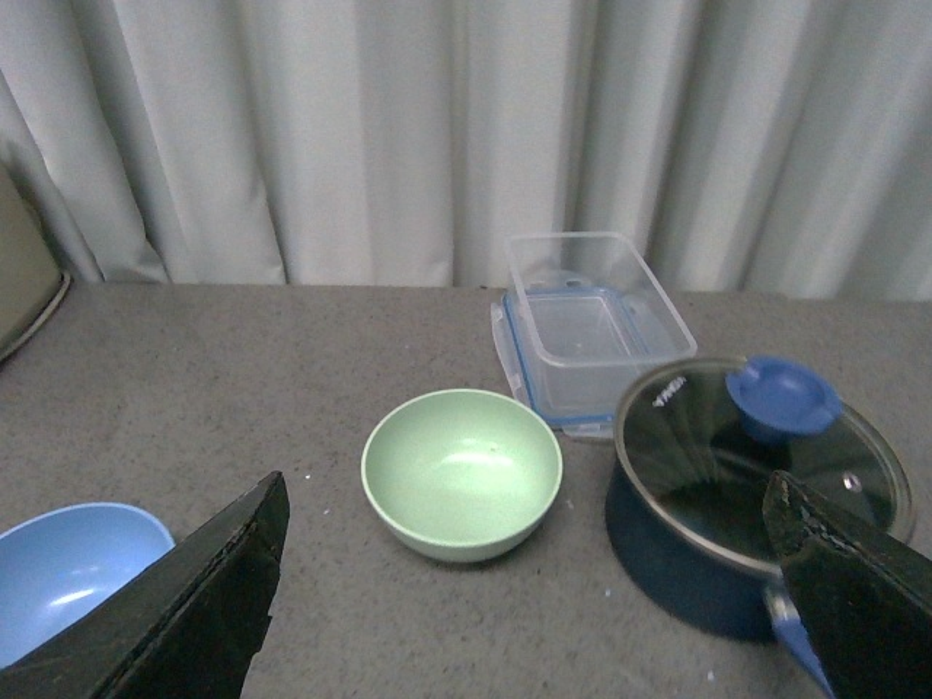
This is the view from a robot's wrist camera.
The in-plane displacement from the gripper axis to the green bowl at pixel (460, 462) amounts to 1.3 cm to the left and 21.8 cm down.
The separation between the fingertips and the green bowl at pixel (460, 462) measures 34.1 cm.
